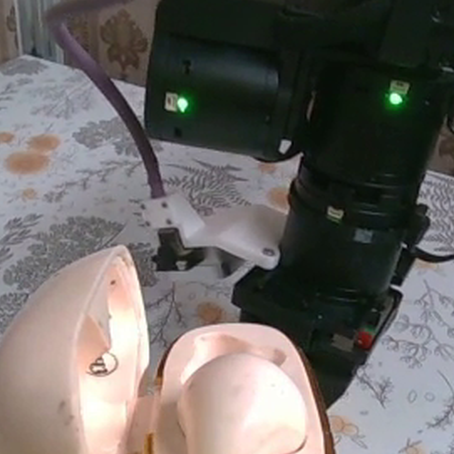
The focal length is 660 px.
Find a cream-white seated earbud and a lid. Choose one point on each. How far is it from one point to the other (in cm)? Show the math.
Cream-white seated earbud: pixel (242, 407), depth ≈ 6.9 cm
Lid: pixel (69, 361), depth ≈ 6.6 cm
Offset across the image ≈ 1.8 cm
Depth offset = 6.9 - 6.6 = 0.3 cm
Straight-line distance = √(offset across the image² + depth offset²) = √(1.8² + 0.3²) = 1.8 cm
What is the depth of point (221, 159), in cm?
62.9
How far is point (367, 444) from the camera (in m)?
0.375
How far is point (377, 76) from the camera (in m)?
0.255
